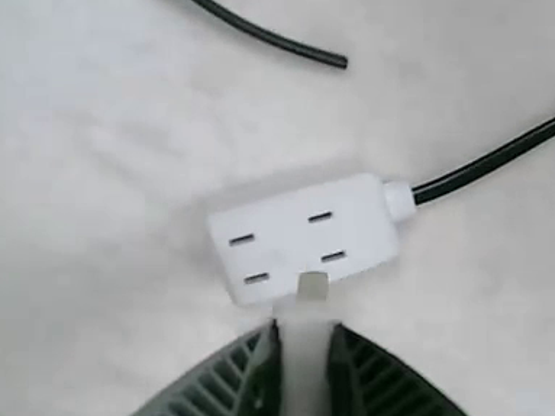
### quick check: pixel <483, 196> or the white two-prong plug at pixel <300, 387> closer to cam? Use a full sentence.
Of the two, pixel <483, 196> and the white two-prong plug at pixel <300, 387>, the one nearest the camera is the white two-prong plug at pixel <300, 387>.

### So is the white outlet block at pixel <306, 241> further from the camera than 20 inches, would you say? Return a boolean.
false

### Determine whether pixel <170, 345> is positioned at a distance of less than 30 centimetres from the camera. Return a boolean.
true

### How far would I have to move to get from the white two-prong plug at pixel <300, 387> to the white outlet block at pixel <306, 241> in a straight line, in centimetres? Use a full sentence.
The distance from the white two-prong plug at pixel <300, 387> to the white outlet block at pixel <306, 241> is 6.7 centimetres.

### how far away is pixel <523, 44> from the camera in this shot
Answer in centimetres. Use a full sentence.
The depth of pixel <523, 44> is 15.9 centimetres.

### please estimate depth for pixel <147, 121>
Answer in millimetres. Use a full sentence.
The distance between the lens and pixel <147, 121> is 170 millimetres.

